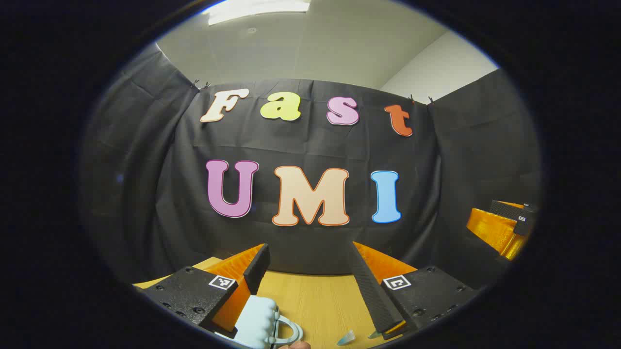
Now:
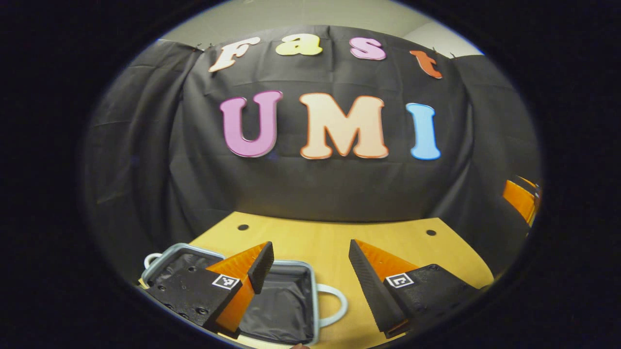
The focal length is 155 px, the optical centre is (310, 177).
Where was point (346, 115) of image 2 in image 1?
[313, 189]
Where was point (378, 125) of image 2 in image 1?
[342, 196]
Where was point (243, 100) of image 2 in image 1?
[226, 164]
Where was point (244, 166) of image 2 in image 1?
[223, 222]
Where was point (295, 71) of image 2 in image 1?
[274, 138]
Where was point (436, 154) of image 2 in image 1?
[397, 216]
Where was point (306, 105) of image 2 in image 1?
[279, 178]
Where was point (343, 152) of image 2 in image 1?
[308, 221]
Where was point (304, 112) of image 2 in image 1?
[277, 184]
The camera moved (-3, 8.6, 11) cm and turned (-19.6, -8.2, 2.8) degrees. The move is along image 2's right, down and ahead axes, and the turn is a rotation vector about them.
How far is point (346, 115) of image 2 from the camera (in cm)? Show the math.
Match in image 1: (313, 189)
Lens distortion: too large to triangulate
Depth by eye ≈ 53.4 cm
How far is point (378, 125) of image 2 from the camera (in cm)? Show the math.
Match in image 1: (342, 196)
Lens distortion: too large to triangulate
Depth by eye ≈ 52.4 cm
